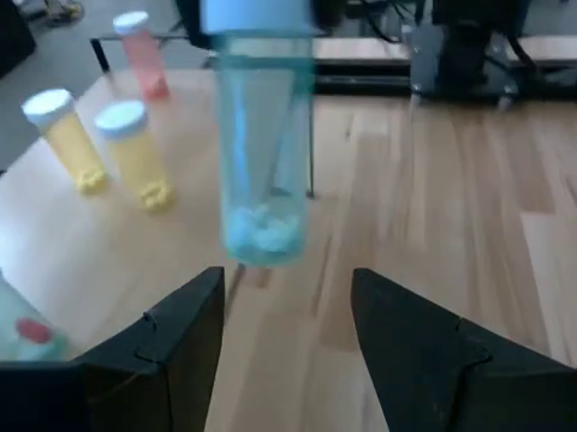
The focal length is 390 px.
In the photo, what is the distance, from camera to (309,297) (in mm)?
352

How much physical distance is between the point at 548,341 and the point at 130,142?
1.092 ft

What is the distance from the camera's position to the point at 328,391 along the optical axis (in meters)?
0.30

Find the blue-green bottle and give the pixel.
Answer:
(260, 132)

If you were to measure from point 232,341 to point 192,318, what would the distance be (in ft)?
0.89

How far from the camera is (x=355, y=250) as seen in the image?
1.254ft

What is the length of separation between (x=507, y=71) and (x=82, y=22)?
3.62 m

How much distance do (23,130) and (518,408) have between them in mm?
2601

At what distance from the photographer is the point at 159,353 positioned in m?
0.06

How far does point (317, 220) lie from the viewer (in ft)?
1.35

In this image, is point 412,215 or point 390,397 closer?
point 390,397

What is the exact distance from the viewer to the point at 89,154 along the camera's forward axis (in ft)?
0.78

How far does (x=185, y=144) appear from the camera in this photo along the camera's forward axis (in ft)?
0.90

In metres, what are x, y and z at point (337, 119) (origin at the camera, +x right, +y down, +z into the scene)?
(0.064, -0.130, 0.531)

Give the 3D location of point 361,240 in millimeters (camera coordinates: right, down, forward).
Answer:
(71, 24, 390)

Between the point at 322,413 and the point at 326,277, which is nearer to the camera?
the point at 322,413

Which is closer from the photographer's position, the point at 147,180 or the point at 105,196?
the point at 147,180

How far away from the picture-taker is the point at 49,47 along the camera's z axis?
285.4 cm
